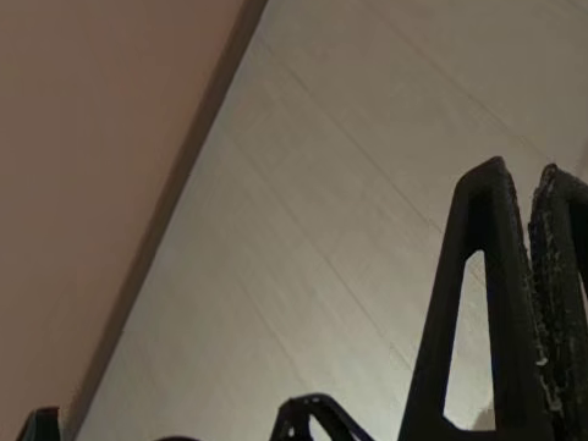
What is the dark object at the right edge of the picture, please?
It is the gripper, with its two black fingers close together.
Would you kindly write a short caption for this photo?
Wrist camera view in a dim room
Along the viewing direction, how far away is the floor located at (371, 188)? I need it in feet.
Measured from the camera, the floor located at (371, 188) is 4.5 feet away.
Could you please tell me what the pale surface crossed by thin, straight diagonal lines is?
A floor
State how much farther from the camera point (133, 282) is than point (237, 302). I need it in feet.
From the viewpoint, point (133, 282) is farther than point (237, 302) by approximately 1.0 feet.
